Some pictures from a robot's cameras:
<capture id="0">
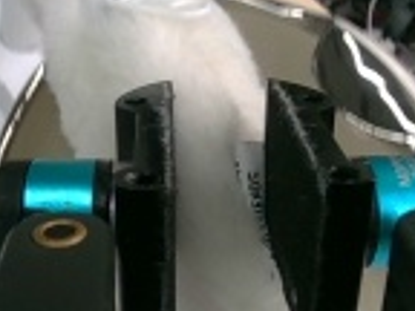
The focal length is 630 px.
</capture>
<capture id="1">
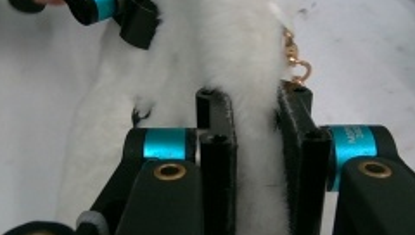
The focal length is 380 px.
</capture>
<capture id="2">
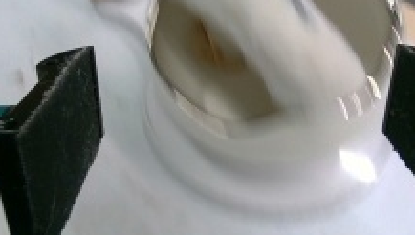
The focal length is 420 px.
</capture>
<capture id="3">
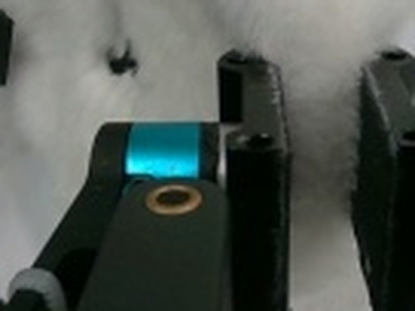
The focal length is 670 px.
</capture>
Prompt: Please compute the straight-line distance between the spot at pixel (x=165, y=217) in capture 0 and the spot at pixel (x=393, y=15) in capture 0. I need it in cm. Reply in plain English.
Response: Close to 154.6 centimetres.

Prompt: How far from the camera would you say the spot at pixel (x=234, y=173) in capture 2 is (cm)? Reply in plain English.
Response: I'd estimate 24.1 centimetres.

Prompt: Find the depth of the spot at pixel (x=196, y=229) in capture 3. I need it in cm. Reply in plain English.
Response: About 7.0 centimetres.

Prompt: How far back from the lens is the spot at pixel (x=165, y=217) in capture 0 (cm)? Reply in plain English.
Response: 8.6 centimetres, roughly.

